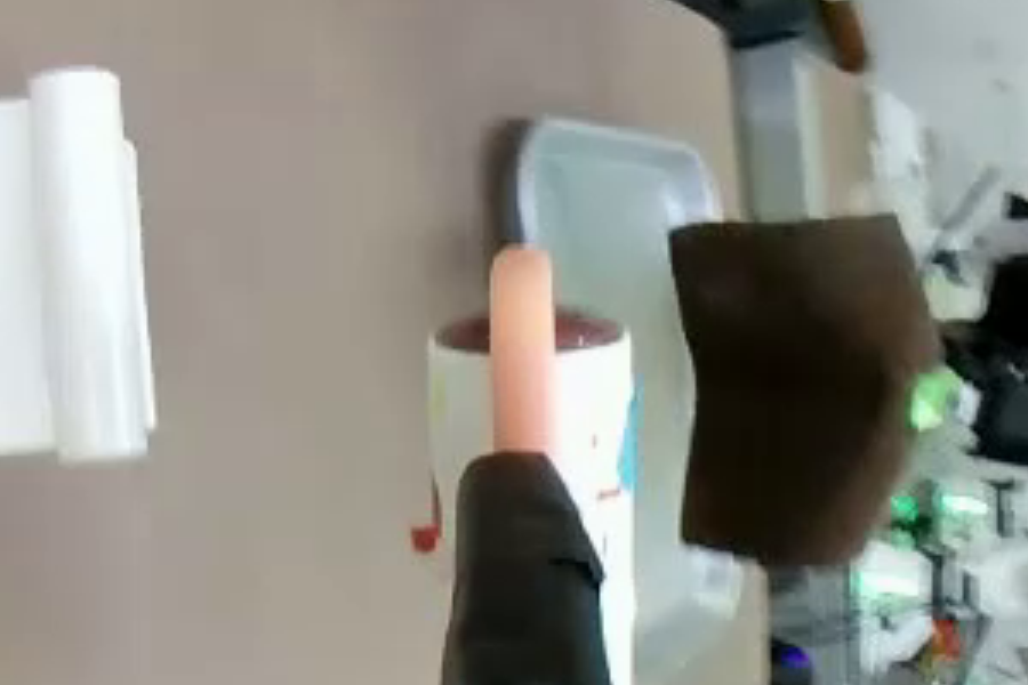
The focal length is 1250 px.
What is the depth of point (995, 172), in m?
3.299
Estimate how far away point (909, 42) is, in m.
3.399
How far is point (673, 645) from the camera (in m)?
0.853
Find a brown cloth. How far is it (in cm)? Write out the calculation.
Position in the image: (810, 327)
Opposite edges: (803, 223), (817, 562)
Size in the image = √((817 - 803)² + (562 - 223)²) = 339 px
True size ≈ 15.5 cm
Distance from the camera = focal length × true size / size in the image = 1250 × 15.5 / 339 = 57.2 cm
